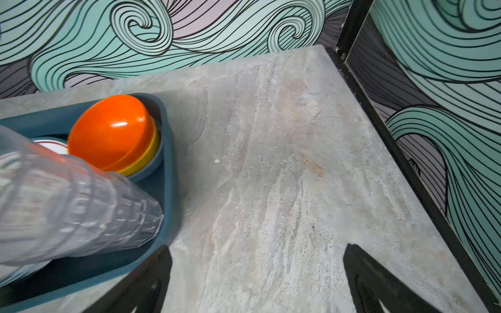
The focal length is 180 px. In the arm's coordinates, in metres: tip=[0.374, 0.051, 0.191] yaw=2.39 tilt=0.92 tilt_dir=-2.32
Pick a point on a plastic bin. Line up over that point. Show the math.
Plastic bin: at (68, 275)
Going straight down, the gripper lands at: (255, 248)
Error right in the image ~ -0.254 m
Error up in the image ~ -0.028 m
Image right, in the arm's axes = (cos(yaw), sin(yaw)) = (cos(2.39), sin(2.39)) = (-0.731, 0.683)
Image up, in the arm's axes = (-sin(yaw), cos(yaw)) = (-0.683, -0.731)
Move = error right * image right + error up * image up = -0.254 * (-0.731, 0.683) + (-0.028) * (-0.683, -0.731) = (0.205, -0.153) m
New position = tip + move = (0.374, 0.051) + (0.205, -0.153) = (0.579, -0.102) m
Length of the move = sqrt(0.205**2 + (-0.153)**2) = 0.256 m
Lined up to begin with (within 0.02 m)? 0.256 >= 0.02, so no
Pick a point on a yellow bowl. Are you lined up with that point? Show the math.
Yellow bowl: at (145, 159)
Going straight down, the gripper lands at: (255, 248)
Error right in the image ~ -0.160 m
Error up in the image ~ 0.111 m
Image right, in the arm's axes = (cos(yaw), sin(yaw)) = (cos(2.39), sin(2.39)) = (-0.731, 0.683)
Image up, in the arm's axes = (-sin(yaw), cos(yaw)) = (-0.683, -0.731)
Move = error right * image right + error up * image up = -0.160 * (-0.731, 0.683) + 0.111 * (-0.683, -0.731) = (0.041, -0.190) m
New position = tip + move = (0.374, 0.051) + (0.041, -0.190) = (0.415, -0.139) m
Length of the move = sqrt(0.041**2 + (-0.190)**2) = 0.194 m
Lined up (within 0.02 m)? 0.194 >= 0.02, so no
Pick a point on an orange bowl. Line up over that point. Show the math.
Orange bowl: at (110, 136)
Going straight down, the gripper lands at: (255, 248)
Error right in the image ~ -0.224 m
Error up in the image ~ 0.148 m
Image right, in the arm's axes = (cos(yaw), sin(yaw)) = (cos(2.39), sin(2.39)) = (-0.731, 0.683)
Image up, in the arm's axes = (-sin(yaw), cos(yaw)) = (-0.683, -0.731)
Move = error right * image right + error up * image up = -0.224 * (-0.731, 0.683) + 0.148 * (-0.683, -0.731) = (0.063, -0.261) m
New position = tip + move = (0.374, 0.051) + (0.063, -0.261) = (0.437, -0.210) m
Length of the move = sqrt(0.063**2 + (-0.261)**2) = 0.268 m
Lined up to begin with (within 0.02 m)? 0.268 >= 0.02, so no
